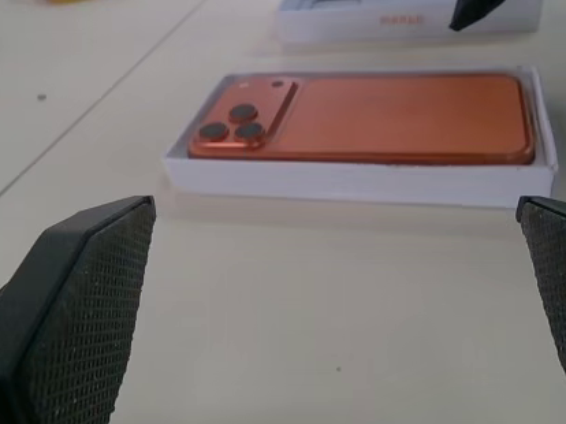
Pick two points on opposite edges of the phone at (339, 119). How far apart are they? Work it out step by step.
Actual size ≈ 16.2 cm
Endpoints: (203, 119), (531, 119)
Size in the image = 531 − 203 = 328 px
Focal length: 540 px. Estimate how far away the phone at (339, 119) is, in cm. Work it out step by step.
Distance from the camera = focal length × actual size / size in the image = 540 × 16.2 / 328 = 26.7 cm
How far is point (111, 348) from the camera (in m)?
0.080
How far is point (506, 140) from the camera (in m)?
0.233
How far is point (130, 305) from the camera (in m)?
0.090
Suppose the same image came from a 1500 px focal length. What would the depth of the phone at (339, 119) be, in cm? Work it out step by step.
Distance from the camera = focal length × actual size / size in the image = 1500 × 16.2 / 328 = 74.1 cm
